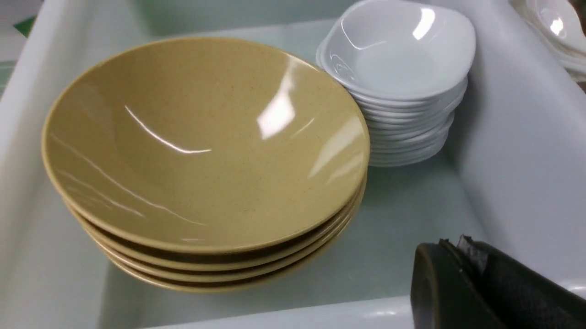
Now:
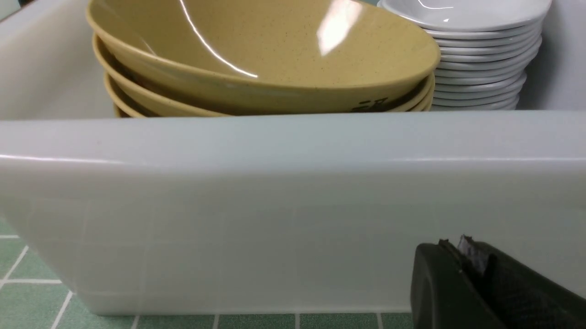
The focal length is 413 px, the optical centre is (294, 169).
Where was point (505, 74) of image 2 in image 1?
[434, 123]
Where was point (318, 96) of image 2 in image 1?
[263, 244]
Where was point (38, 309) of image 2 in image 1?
out of view
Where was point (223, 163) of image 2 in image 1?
out of view
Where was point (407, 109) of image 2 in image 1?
[342, 214]
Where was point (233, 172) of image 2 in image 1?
out of view
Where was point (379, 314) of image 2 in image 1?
out of view
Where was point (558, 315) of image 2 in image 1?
on the gripper
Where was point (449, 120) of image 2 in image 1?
[362, 313]
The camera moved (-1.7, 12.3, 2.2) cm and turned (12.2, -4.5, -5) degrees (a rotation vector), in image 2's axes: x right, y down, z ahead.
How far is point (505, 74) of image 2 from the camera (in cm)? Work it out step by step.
Match in image 1: (434, 123)
Lens distortion: small
Corrected for the turn = (434, 123) rotated by (-12.2, 4.5, 5) degrees = (471, 225)
Disparity in y = 225 - 74 = 151 px
Pixels from centre = 225 - 169 = 56 px
Depth = (focal length * move down - pixels from centre * move ahead) / disparity = (413 * 12.3 - 56 * 2.2) / 151 = (5079.9 - 123.2) / 151 = 4956.7 / 151 = 32.8 cm
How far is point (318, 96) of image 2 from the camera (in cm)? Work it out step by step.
Match in image 1: (263, 244)
Lens distortion: small
Corrected for the turn = (263, 244) rotated by (-12.2, 4.5, 5) degrees = (284, 338)
Disparity in y = 338 - 96 = 242 px
Pixels from centre = 338 - 169 = 169 px
Depth = (focal length * move down - pixels from centre * move ahead) / disparity = (413 * 12.3 - 169 * 2.2) / 242 = (5079.9 - 371.8) / 242 = 4708.1 / 242 = 19.5 cm
